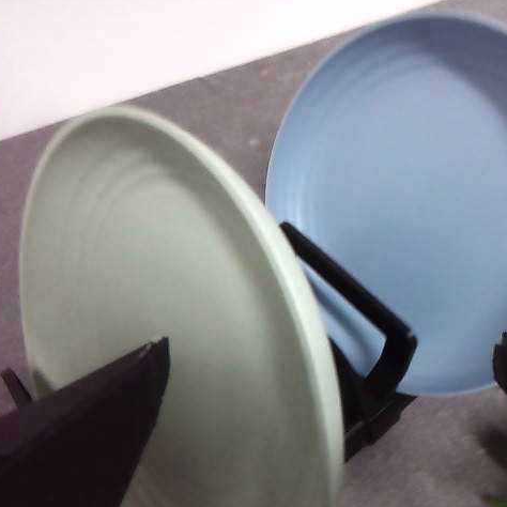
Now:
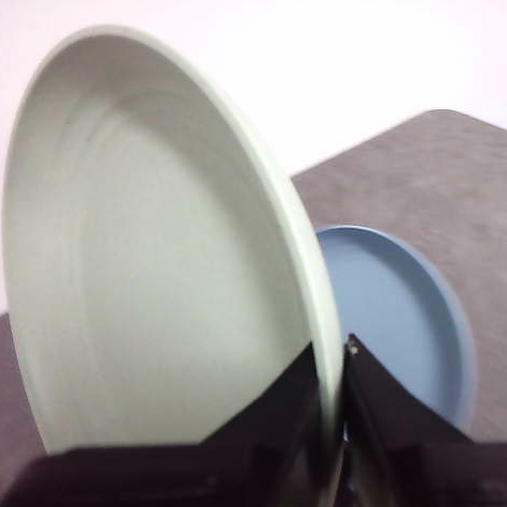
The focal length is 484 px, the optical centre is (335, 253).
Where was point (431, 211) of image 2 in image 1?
hidden
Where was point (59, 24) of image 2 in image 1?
out of view
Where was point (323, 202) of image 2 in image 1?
hidden
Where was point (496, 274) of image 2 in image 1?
out of view
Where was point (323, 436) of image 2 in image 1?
on the gripper
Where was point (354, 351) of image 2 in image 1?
on the gripper
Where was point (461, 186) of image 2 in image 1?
out of view
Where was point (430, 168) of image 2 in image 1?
hidden
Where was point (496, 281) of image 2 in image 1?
out of view
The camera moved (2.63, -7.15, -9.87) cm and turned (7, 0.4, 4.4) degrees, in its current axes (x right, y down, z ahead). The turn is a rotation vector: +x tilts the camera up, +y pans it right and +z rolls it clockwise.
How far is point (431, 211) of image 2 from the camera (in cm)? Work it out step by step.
Same point in image 1: hidden, so can't triangulate
Depth ≈ 68.3 cm
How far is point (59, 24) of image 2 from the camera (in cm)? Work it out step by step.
Same point in image 1: out of view, so can't triangulate
Depth ≈ 42.9 cm
